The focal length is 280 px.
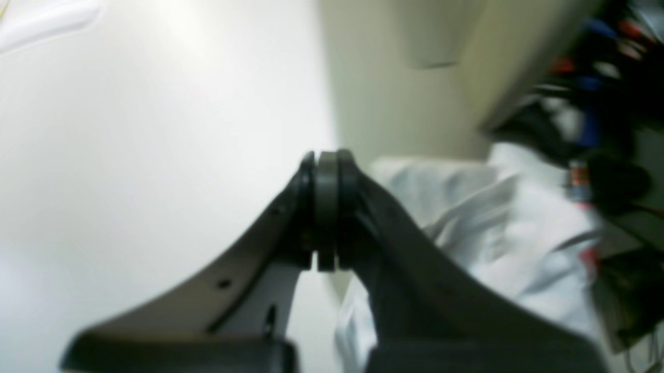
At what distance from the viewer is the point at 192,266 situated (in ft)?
0.915

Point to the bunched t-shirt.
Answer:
(498, 228)
